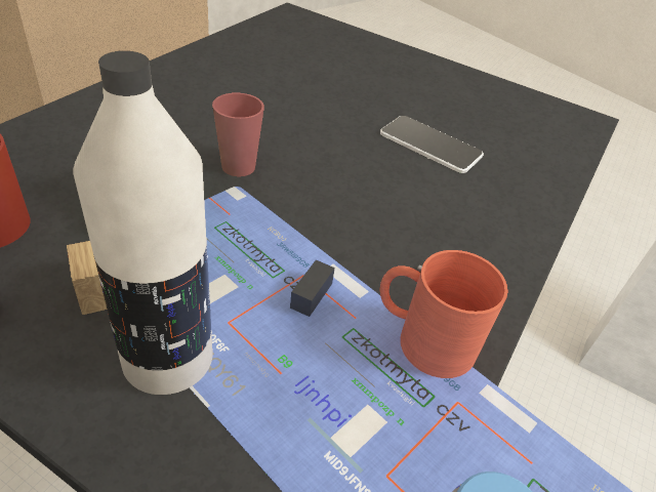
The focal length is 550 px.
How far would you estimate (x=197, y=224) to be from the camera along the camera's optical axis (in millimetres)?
419

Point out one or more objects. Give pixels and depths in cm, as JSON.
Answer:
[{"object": "cup", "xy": [238, 131], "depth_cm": 73.0}]

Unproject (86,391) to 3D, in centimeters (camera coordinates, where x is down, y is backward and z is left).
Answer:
(13.6, -52.1, 22.7)

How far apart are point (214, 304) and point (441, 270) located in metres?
0.249

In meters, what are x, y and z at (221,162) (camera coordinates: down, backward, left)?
(-0.119, -0.786, 0.151)

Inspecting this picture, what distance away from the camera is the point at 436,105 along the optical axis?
1013 mm

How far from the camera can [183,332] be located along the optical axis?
1.565 ft

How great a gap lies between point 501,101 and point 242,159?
0.555 meters

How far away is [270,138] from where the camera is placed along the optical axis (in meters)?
0.869

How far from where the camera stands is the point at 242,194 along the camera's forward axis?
759mm

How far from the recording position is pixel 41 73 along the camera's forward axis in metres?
1.305

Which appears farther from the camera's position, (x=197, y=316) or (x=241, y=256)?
(x=241, y=256)

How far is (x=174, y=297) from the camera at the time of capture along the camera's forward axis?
1.450 feet

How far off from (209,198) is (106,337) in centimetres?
24.7

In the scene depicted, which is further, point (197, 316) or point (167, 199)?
point (197, 316)

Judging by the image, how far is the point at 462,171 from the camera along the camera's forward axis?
0.854 metres

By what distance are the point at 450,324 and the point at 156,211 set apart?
28.7cm

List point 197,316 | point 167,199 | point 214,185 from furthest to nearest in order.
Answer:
point 214,185 → point 197,316 → point 167,199
